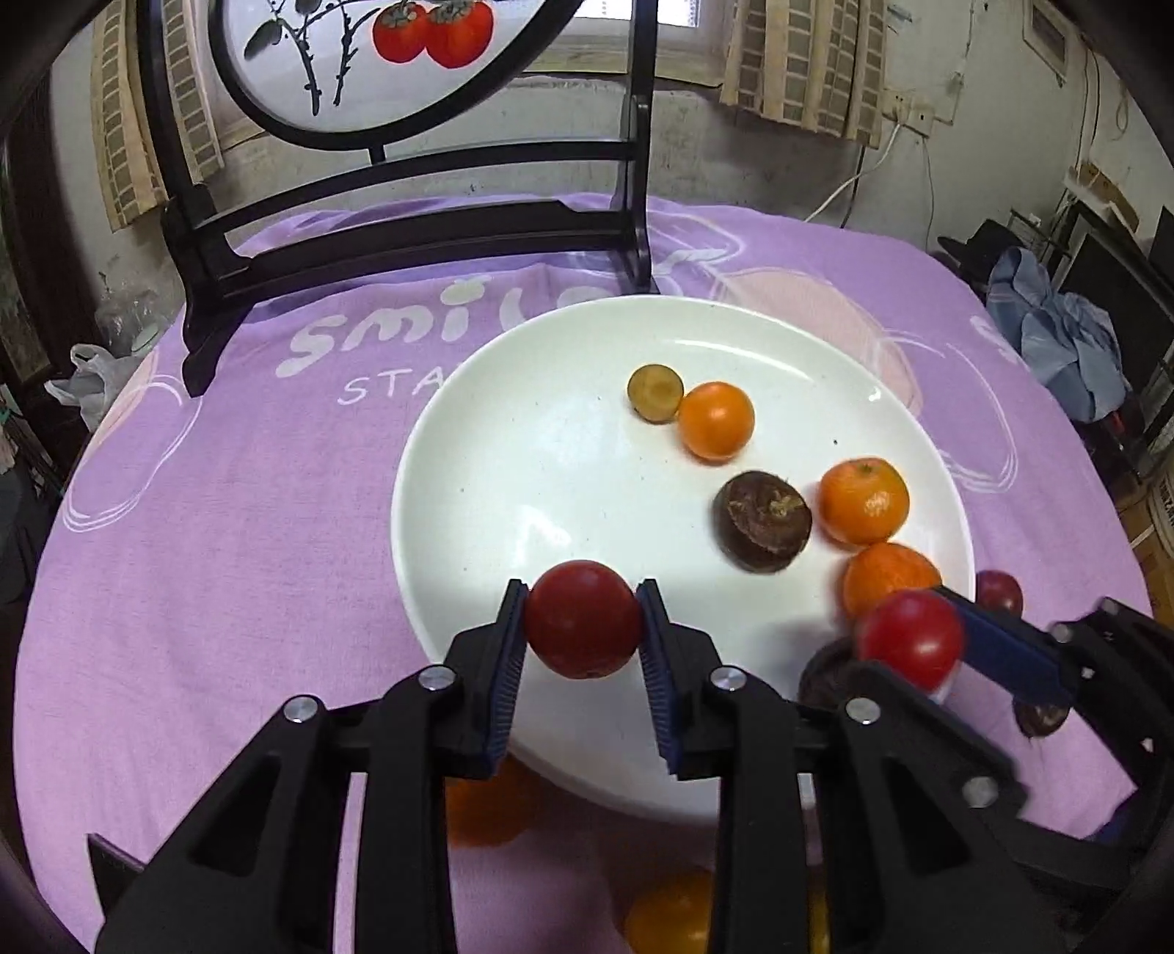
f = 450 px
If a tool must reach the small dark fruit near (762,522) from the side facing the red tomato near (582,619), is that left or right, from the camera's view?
left
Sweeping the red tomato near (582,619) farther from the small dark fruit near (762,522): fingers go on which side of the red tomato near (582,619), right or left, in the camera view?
right
